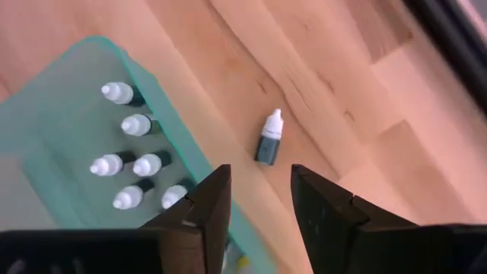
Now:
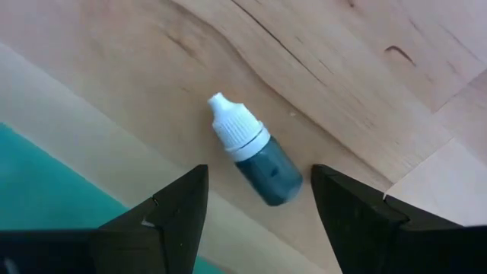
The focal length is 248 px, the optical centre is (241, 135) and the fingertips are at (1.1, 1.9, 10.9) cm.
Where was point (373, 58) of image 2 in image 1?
[338, 114]
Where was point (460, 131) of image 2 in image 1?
[375, 158]
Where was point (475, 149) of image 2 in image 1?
[381, 169]
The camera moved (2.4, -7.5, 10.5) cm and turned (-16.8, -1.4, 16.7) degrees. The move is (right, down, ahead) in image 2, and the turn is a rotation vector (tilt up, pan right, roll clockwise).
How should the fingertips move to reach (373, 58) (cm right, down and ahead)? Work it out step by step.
Same point in image 1: (338, 114)
Lens distortion: small
With the camera's turn undone = (338, 114) rotated by (16.8, 1.4, -16.7) degrees = (332, 5)
Disparity in y = 5 - 58 = -53 px
Pixels from centre = 5 - 135 = -130 px
Depth = (focal length * move down - pixels from centre * move ahead) / disparity = (248 * (-7.5) - (-130) * 10.5) / (-53) = (-1860 - (-1365)) / (-53) = -495 / (-53) = 9.3 cm
Right of the camera = (x - centre x) * depth / focal length = (373 - 241) * 9.3 / 248 = 5.0 cm
Down from the camera = (y - centre y) * depth / focal length = (58 - 135) * 9.3 / 248 = -2.9 cm
From the fingertips = (right, down, depth) - fingertips = (5.0, -2.9, 9.3) - (1.1, 1.9, 10.9) = (3.9, -4.8, -1.6) cm
Is that point where the fingertips would close? no
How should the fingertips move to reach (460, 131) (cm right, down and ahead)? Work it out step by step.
Same point in image 1: (375, 158)
Lens distortion: small
With the camera's turn undone = (375, 158) rotated by (16.8, 1.4, -16.7) degrees = (379, 42)
Disparity in y = 42 - 131 = -89 px
Pixels from centre = 42 - 135 = -93 px
Depth = (focal length * move down - pixels from centre * move ahead) / disparity = (248 * (-7.5) - (-93) * 10.5) / (-89) = (-1860 - (-976.5)) / (-89) = -883.5 / (-89) = 9.9 cm
Right of the camera = (x - centre x) * depth / focal length = (460 - 241) * 9.9 / 248 = 8.7 cm
Down from the camera = (y - centre y) * depth / focal length = (131 - 135) * 9.9 / 248 = -0.2 cm
From the fingertips = (right, down, depth) - fingertips = (8.7, -0.2, 9.9) - (1.1, 1.9, 10.9) = (7.6, -2.1, -1.0) cm
Is that point where the fingertips would close? no
